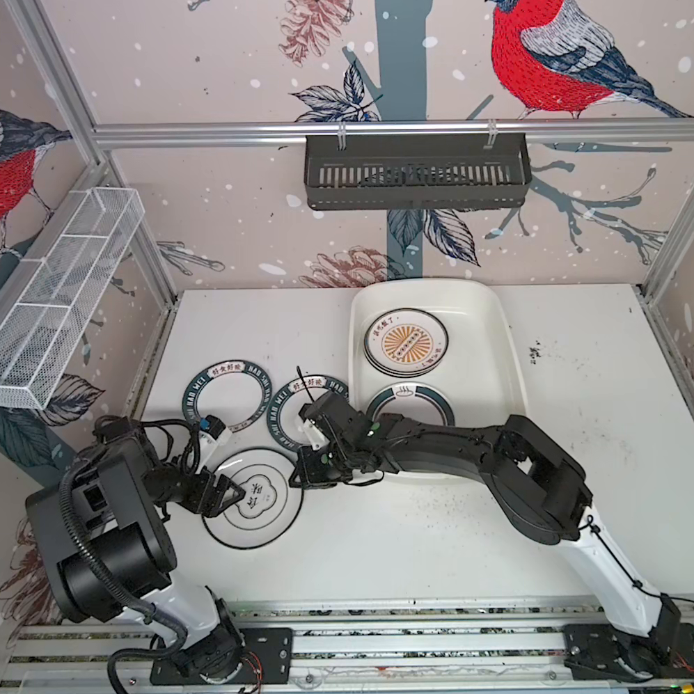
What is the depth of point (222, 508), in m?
0.826
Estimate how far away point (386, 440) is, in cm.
71.3
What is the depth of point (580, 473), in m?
0.604
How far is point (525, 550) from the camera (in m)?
0.840
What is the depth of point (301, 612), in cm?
81.4
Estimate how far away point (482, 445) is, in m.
0.603
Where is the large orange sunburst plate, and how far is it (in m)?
(400, 343), 1.103 m
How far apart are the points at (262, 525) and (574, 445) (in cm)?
59.5
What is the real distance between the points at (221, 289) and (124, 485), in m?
0.836
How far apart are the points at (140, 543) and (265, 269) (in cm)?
85.0
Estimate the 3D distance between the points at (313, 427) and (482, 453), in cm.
29.5
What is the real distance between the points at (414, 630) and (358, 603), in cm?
9.8
